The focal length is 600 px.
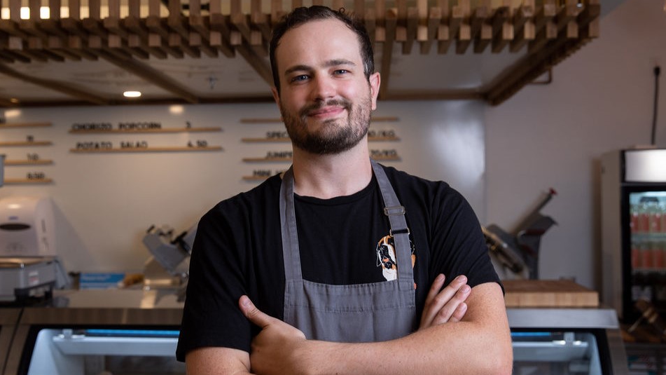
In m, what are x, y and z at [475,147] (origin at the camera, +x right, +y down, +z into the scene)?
(1.18, -0.33, 5.00)

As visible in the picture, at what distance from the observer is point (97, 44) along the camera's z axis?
2768 millimetres

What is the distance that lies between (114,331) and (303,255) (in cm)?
139

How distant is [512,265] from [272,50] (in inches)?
143

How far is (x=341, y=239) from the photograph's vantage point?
50.4 inches

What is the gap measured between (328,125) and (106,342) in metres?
1.62

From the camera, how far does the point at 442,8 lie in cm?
257

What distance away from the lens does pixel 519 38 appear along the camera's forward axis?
2761mm

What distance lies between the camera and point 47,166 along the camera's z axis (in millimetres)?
5170

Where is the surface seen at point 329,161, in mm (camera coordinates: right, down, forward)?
(-8, -56, 1296)

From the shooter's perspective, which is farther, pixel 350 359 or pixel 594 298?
pixel 594 298

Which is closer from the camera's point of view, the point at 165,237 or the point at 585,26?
the point at 585,26

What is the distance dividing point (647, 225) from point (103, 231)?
435cm

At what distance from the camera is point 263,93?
484 cm

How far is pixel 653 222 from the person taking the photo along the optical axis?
14.9ft

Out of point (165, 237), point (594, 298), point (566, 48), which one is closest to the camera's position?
point (594, 298)

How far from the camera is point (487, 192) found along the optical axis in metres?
5.09

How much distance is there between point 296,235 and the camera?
1.28 meters

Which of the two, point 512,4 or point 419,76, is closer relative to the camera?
point 512,4

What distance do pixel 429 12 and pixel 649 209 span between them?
301 centimetres

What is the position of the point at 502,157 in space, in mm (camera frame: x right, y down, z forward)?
(1419, -253, 5074)

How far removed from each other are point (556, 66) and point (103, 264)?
4.14 metres

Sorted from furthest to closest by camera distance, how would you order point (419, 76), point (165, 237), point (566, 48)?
1. point (165, 237)
2. point (419, 76)
3. point (566, 48)
